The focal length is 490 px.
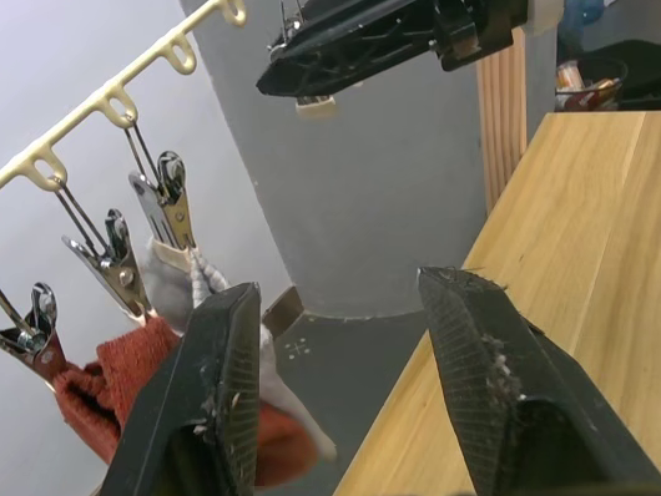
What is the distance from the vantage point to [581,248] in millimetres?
404

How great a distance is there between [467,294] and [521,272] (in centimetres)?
33.9

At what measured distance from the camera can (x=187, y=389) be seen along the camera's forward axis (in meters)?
0.066

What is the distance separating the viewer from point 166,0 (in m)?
0.945

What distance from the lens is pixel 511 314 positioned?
7.8cm

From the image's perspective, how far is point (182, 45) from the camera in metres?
0.167

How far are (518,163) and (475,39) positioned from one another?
1.221 feet

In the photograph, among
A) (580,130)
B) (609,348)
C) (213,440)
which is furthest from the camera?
(580,130)

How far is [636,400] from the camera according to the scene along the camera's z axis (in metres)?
0.298

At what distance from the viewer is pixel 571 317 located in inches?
13.89

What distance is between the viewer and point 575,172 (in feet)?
1.641

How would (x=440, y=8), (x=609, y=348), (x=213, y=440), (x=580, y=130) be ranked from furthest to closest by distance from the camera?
(x=580, y=130)
(x=609, y=348)
(x=440, y=8)
(x=213, y=440)

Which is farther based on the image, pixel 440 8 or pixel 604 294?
pixel 604 294

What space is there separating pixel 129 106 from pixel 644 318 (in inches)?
13.64

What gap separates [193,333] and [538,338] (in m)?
0.053

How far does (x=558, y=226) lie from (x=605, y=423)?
40.6 cm

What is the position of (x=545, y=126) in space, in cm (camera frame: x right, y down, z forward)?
(25.4, -14.4, 59.5)

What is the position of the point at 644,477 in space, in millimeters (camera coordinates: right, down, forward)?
(39, 29, 61)

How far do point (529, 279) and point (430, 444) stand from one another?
0.516ft

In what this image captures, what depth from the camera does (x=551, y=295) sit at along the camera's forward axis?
14.59 inches

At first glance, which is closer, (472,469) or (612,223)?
(472,469)

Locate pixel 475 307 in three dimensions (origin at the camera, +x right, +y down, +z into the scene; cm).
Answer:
(2.3, 1.0, 7.9)

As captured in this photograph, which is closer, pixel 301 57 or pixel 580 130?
pixel 301 57
